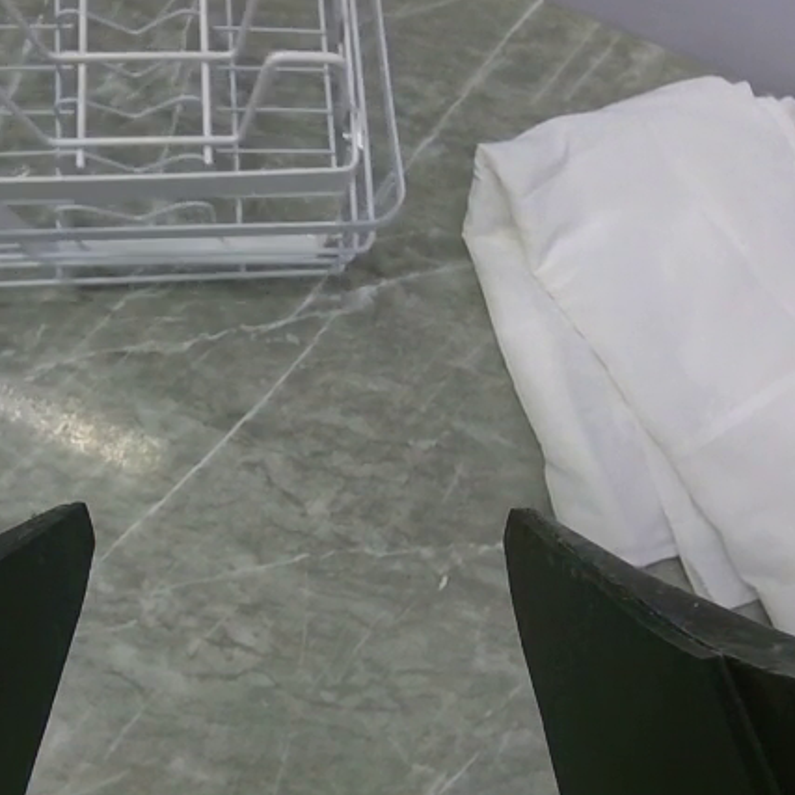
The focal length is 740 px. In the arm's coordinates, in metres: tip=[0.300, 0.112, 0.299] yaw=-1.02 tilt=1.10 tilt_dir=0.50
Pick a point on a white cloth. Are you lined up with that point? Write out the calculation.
White cloth: at (704, 360)
Going straight down, the gripper lands at: (275, 572)
Error right in the picture ≈ 0.268 m
Error up in the picture ≈ 0.130 m
Picture right, in the arm's axes = (cos(yaw), sin(yaw)) = (cos(-1.02), sin(-1.02)) = (0.523, -0.852)
Picture up, in the arm's axes = (-sin(yaw), cos(yaw)) = (0.852, 0.523)
Move = error right · picture right + error up · picture up = 0.268 · (0.523, -0.852) + 0.130 · (0.852, 0.523) = (0.251, -0.160) m
New position = tip + move = (0.300, 0.112) + (0.251, -0.160) = (0.551, -0.048) m
Length of the move = √(0.251² + (-0.160)²) = 0.298 m
Lined up (within 0.02 m)? 0.298 ≥ 0.02, so no
